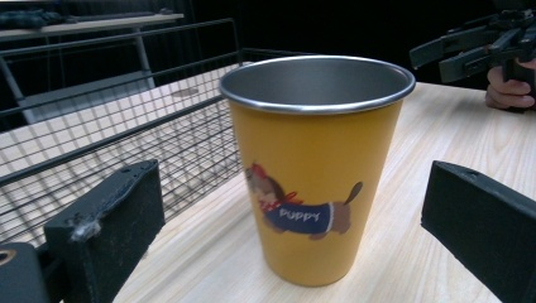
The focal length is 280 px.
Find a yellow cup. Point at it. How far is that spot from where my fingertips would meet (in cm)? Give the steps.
Where the fingertips would meet: pixel (291, 169), depth: about 11.4 cm
Yellow cup: pixel (315, 171), depth: about 10.7 cm
Ahead = object depth - fingertip depth = 10.7 - 11.4 = -0.7 cm
Right of the fingertips: about 0.9 cm
Down from the fingertips: about 0.0 cm
Total distance = sqrt(ahead^2 + right^2 + down^2) = sqrt((-0.7)^2 + 0.9^2 + 0.0^2) = 1.1 cm
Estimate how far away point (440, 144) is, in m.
0.284
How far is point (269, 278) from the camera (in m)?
0.163
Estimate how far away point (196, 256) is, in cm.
18.0
